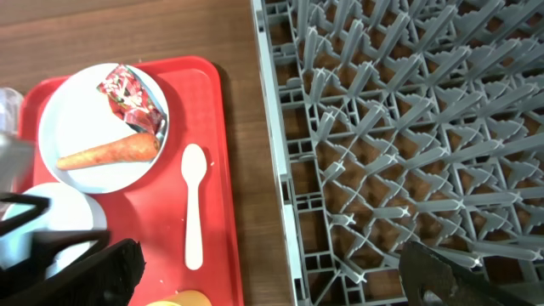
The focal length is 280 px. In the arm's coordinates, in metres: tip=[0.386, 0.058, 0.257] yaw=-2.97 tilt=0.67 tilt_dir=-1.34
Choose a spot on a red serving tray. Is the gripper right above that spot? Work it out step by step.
Red serving tray: at (144, 207)
Where the gripper would land: (279, 229)
Offset right in the picture ≈ -0.179 m
Offset up in the picture ≈ 0.025 m
Picture right, in the arm's axes = (cos(yaw), sin(yaw)) = (cos(-2.97), sin(-2.97)) = (-0.985, -0.171)
Picture up, in the arm's axes = (-sin(yaw), cos(yaw)) = (0.171, -0.985)
Move = offset right × picture right + offset up × picture up = -0.179 × (-0.985, -0.171) + 0.025 × (0.171, -0.985) = (0.181, 0.006) m
New position = tip + move = (0.386, 0.058) + (0.181, 0.006) = (0.567, 0.064) m
Length of the move = √(0.181² + 0.006²) = 0.181 m
Lined up (within 0.02 m)? 0.181 ≥ 0.02, so no
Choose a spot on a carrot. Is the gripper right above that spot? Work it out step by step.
Carrot: at (134, 148)
Where the gripper would land: (279, 229)
Offset right in the picture ≈ -0.182 m
Offset up in the picture ≈ 0.098 m
Picture right, in the arm's axes = (cos(yaw), sin(yaw)) = (cos(-2.97), sin(-2.97)) = (-0.985, -0.171)
Picture up, in the arm's axes = (-sin(yaw), cos(yaw)) = (0.171, -0.985)
Move = offset right × picture right + offset up × picture up = -0.182 × (-0.985, -0.171) + 0.098 × (0.171, -0.985) = (0.196, -0.065) m
New position = tip + move = (0.386, 0.058) + (0.196, -0.065) = (0.582, -0.007) m
Length of the move = √(0.196² + (-0.065)²) = 0.206 m
Lined up (within 0.02 m)? 0.206 ≥ 0.02, so no
